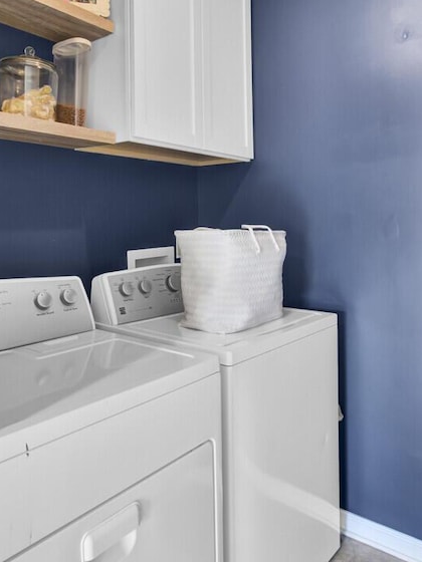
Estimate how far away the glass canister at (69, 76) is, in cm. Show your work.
Opposite edges: (72, 38), (66, 124)
Physical span ≈ 29.8 cm
Span in pixels = √((72 - 66)² + (124 - 38)²) = 86 px
Focal length ≈ 490 px
Distance from the camera = focal length · physical span / span in pixels = 490 · 29.8 / 86 = 169.8 cm
